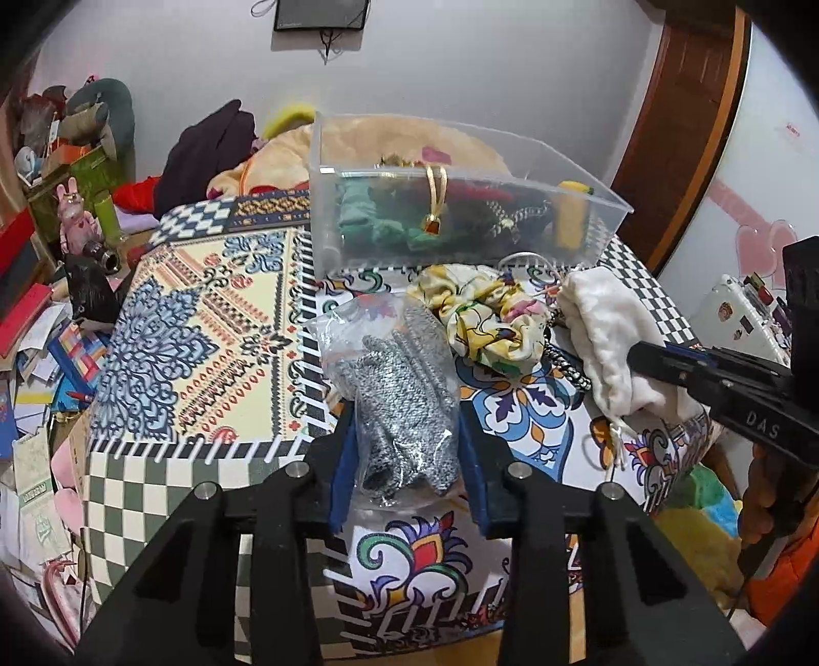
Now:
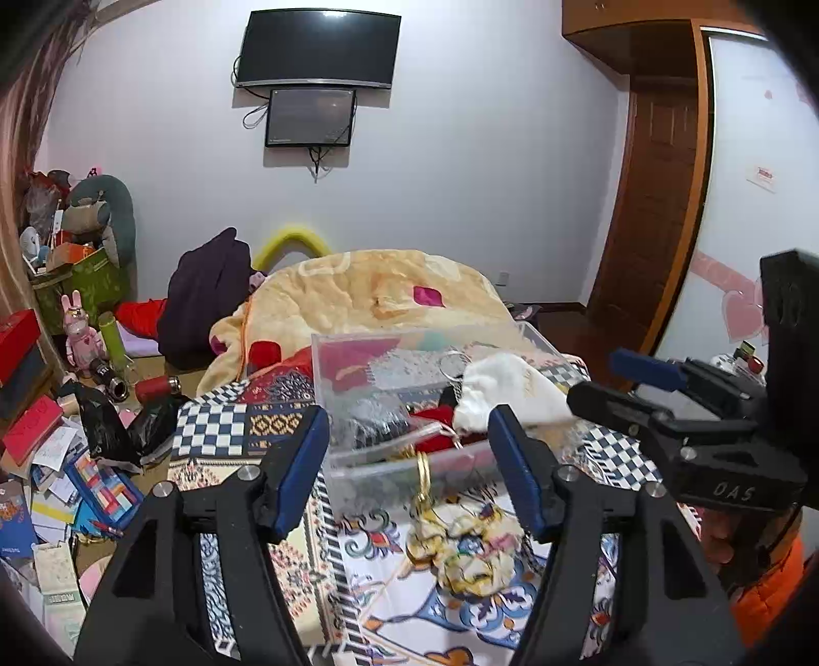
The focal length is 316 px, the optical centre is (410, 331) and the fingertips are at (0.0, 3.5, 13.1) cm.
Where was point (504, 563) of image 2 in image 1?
[534, 329]
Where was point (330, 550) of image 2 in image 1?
[303, 311]
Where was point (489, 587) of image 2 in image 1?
[518, 352]
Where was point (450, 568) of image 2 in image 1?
[464, 315]
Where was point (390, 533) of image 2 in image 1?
[383, 296]
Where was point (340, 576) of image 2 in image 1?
[310, 341]
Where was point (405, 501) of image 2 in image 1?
[403, 267]
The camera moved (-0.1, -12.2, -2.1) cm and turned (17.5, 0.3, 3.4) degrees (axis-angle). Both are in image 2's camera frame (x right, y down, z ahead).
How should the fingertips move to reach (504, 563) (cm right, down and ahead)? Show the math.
In image 1: (534, 329)
Lens distortion: too large to triangulate
Estimated depth ≈ 17.0 cm
Right of the camera ≈ 6.6 cm
Down from the camera ≈ 16.3 cm
From the fingertips = (right, down, depth) − fingertips = (6.6, 16.3, 17.0) − (0.0, 3.5, 13.1) = (6.6, 12.8, 3.9) cm
Would closing now pinch that exact spot? no
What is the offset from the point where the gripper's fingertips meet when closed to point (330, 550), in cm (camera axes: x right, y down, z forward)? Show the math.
In image 1: (303, 311)
Lens distortion: too large to triangulate
Estimated depth ≈ 19.2 cm
Right of the camera ≈ -6.1 cm
Down from the camera ≈ 16.8 cm
From the fingertips = (right, down, depth) − fingertips = (-6.1, 16.8, 19.2) − (0.0, 3.5, 13.1) = (-6.1, 13.3, 6.1) cm
Would closing now pinch that exact spot? no
